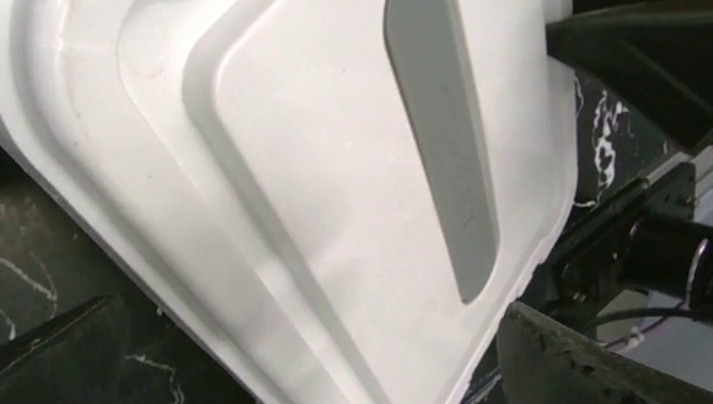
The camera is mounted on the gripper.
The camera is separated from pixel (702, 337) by 69.8 cm.
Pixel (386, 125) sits 20.3 cm from the camera.
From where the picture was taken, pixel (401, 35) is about 19.5 cm away.
